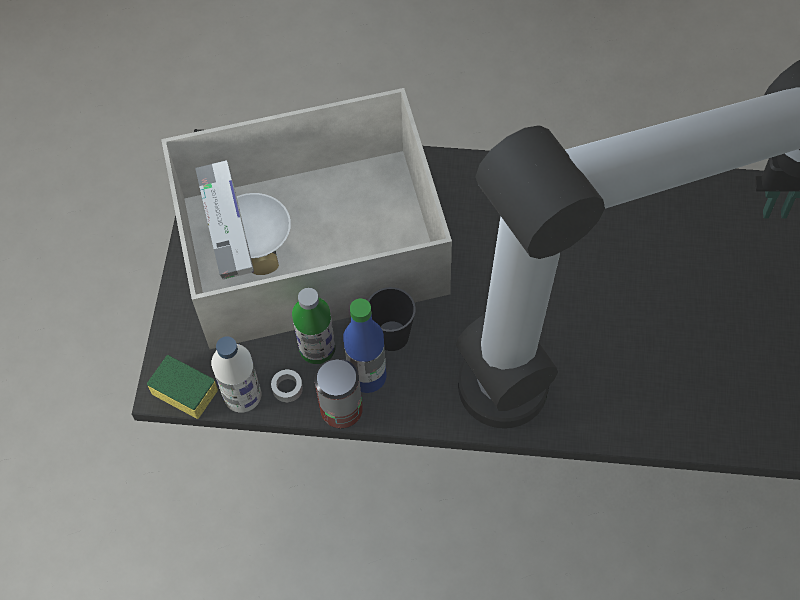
### depth from camera for the box located at (x=224, y=220)
1.96 m

### depth from camera for the spot at (x=740, y=338)
1.99 m

### depth from camera for the sponge located at (x=182, y=386)
1.93 m

### depth from camera for the spot at (x=149, y=138)
3.04 m

### depth from camera for the spot at (x=64, y=22)
3.21 m

### depth from camera for the bottle located at (x=313, y=327)
1.88 m

